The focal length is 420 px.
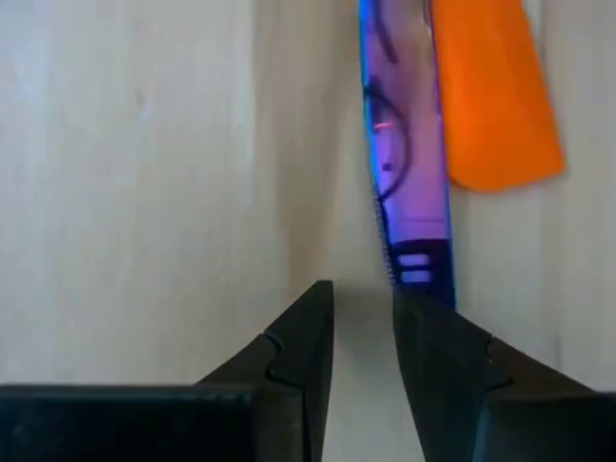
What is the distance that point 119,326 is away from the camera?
0.341 feet

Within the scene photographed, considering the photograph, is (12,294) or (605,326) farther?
(605,326)

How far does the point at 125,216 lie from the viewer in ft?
0.340

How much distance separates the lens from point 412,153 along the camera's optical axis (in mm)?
103

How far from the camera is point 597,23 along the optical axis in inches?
4.72

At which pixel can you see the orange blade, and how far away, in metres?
[494, 104], 0.107 metres

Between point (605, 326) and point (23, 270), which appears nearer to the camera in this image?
point (23, 270)

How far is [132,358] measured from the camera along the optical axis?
105 mm

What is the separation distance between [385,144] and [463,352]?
5.5 cm

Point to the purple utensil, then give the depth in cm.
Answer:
(404, 193), 10.4 cm

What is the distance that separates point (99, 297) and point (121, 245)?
1.4cm

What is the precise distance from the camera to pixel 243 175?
106 millimetres

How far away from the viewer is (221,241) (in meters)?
0.106

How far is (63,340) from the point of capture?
4.01 inches

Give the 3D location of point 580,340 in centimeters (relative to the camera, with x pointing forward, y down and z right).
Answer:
(11.9, 3.3, 8.1)

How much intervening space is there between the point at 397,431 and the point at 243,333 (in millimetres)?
50

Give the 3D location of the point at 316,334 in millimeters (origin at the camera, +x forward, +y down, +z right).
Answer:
(75, 19, 2)

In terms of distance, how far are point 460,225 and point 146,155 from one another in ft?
0.275
